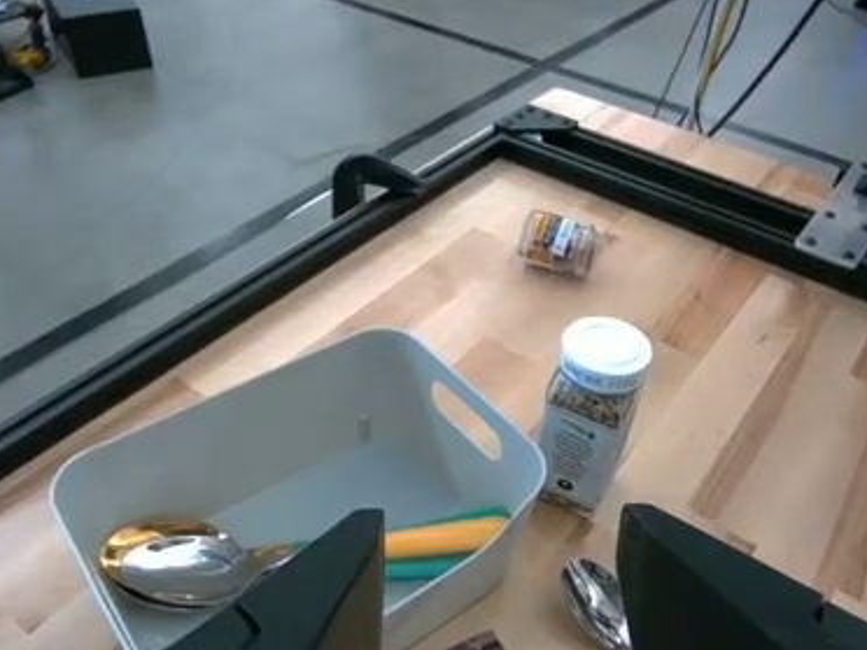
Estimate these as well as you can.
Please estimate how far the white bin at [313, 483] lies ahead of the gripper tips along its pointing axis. 29.4 cm
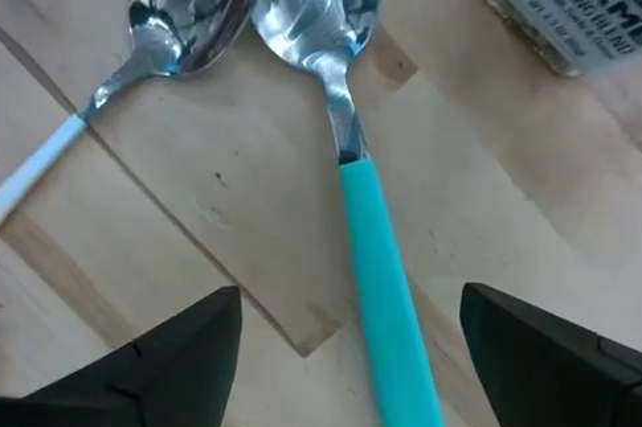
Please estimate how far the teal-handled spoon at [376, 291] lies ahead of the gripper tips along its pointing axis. 1.8 cm
